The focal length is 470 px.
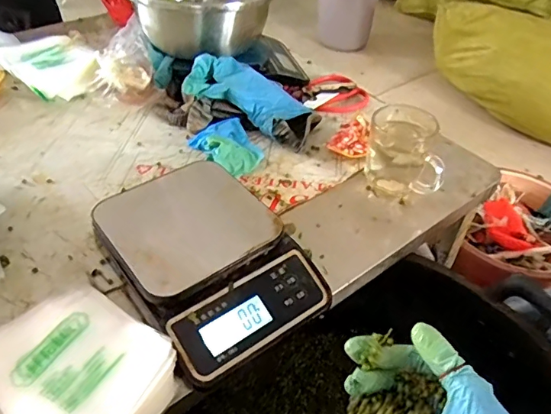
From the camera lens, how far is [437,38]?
1466 millimetres

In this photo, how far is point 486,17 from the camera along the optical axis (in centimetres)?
135.1

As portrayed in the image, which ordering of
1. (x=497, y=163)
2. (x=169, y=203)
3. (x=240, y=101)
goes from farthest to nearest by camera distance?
(x=497, y=163) > (x=240, y=101) > (x=169, y=203)

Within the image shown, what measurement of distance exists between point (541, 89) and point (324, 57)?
29.01 inches

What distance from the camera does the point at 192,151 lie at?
0.617 m

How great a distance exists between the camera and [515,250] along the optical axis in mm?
963

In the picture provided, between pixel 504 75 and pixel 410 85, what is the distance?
273mm

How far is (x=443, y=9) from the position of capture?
4.590 feet

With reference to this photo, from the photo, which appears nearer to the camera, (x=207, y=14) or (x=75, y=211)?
(x=75, y=211)

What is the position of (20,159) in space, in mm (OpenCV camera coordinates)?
(-322, -60, 598)

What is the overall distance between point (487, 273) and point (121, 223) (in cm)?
71.8

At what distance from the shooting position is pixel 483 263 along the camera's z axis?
0.898 m

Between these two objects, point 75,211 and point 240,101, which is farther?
point 240,101

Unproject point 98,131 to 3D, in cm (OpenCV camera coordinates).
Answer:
(-24.1, -10.3, 64.5)

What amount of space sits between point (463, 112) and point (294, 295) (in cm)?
125.2

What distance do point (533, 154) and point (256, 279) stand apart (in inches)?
49.57

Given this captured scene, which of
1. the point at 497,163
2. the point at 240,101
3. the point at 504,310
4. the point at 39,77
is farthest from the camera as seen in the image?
the point at 497,163

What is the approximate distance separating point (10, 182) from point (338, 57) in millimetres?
1397

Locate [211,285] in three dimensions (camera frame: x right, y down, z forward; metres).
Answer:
(-0.057, 0.069, 0.416)

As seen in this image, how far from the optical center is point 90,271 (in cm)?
47.3

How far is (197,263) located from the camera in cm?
42.1

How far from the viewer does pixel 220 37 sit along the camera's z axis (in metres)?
0.669

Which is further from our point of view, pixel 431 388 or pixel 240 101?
pixel 240 101
